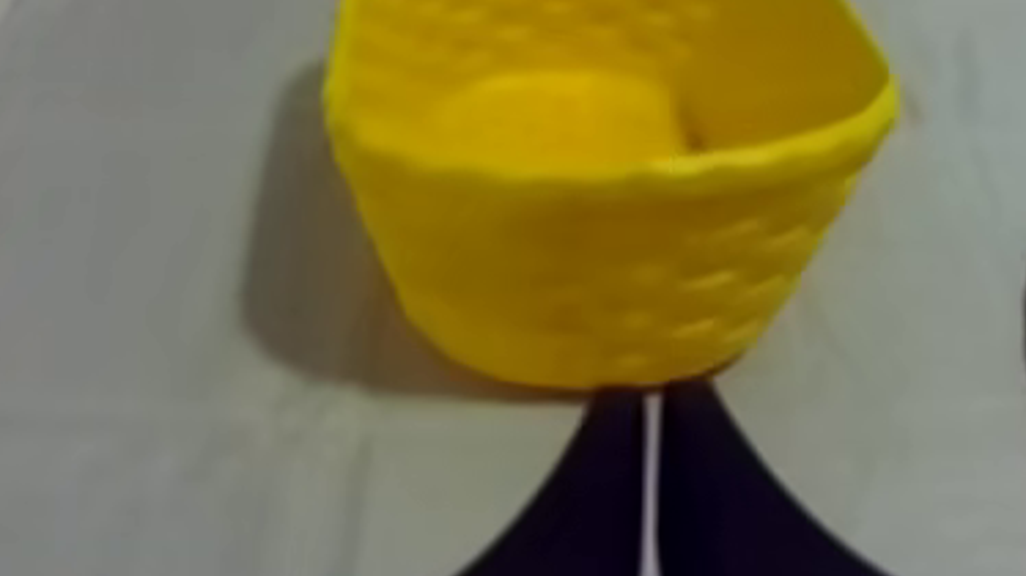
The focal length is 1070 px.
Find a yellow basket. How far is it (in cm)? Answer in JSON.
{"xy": [610, 86], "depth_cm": 52.9}
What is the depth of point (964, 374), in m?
0.40
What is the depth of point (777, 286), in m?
0.36
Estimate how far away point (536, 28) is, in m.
0.52
